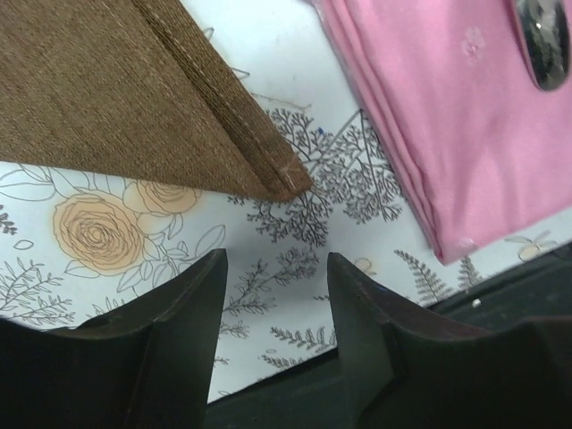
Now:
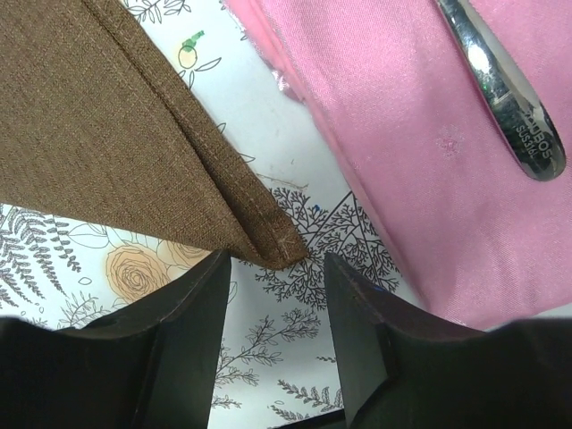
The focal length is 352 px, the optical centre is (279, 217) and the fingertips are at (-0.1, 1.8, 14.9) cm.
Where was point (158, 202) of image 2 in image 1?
[129, 131]
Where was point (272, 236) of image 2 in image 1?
[270, 166]
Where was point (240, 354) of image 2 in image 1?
[228, 306]
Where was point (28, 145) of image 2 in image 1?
out of view
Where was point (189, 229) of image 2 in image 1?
[173, 162]
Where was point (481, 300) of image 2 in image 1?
[486, 216]
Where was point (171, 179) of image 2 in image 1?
[144, 101]
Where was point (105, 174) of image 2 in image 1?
[48, 98]
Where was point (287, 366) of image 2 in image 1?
[280, 312]
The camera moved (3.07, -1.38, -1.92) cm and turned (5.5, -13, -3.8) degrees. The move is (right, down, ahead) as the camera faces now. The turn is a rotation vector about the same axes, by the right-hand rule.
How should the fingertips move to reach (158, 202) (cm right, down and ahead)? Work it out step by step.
Match in image 1: (129, 131)
Lens distortion: small
Corrected for the turn = (129, 131) rotated by (-5.5, 13, 3.8) degrees = (223, 164)
Shift in x = 223 - 158 = 65 px
Pixels from centre = 223 - 279 = -56 px
Depth = (focal length × move right - pixels from centre × move ahead) / shift = (352 × 3.07 - (-56) × (-1.92)) / 65 = (1080.64 - 107.52) / 65 = 973.12 / 65 = 15.0 cm
Right of the camera = (x - centre x) × depth / focal length = (158 - 279) × 15.0 / 352 = -5.2 cm
Down from the camera = (y - centre y) × depth / focal length = (202 - 217) × 15.0 / 352 = -0.6 cm
Offset = (right, down, depth) - fingertips = (-5.2, -0.6, 15.0) - (-0.1, 1.8, 14.9) = (-5.1, -2.4, 0.1) cm
Would closing now pinch that exact spot? no
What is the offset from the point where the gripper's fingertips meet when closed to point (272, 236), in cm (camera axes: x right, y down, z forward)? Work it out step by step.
Match in image 1: (270, 166)
Lens distortion: small
Corrected for the turn = (270, 166) rotated by (-5.5, 13, 3.8) degrees = (353, 202)
Shift in x = 353 - 272 = 81 px
Pixels from centre = 353 - 279 = 74 px
Depth = (focal length × move right - pixels from centre × move ahead) / shift = (352 × 3.07 - 74 × (-1.92)) / 81 = (1080.64 - (-142.08)) / 81 = 1222.72 / 81 = 15.1 cm
Right of the camera = (x - centre x) × depth / focal length = (272 - 279) × 15.1 / 352 = -0.3 cm
Down from the camera = (y - centre y) × depth / focal length = (236 - 217) × 15.1 / 352 = 0.8 cm
Offset = (right, down, depth) - fingertips = (-0.3, 0.8, 15.1) - (-0.1, 1.8, 14.9) = (-0.2, -1.0, 0.2) cm
Would closing now pinch that exact spot? maybe
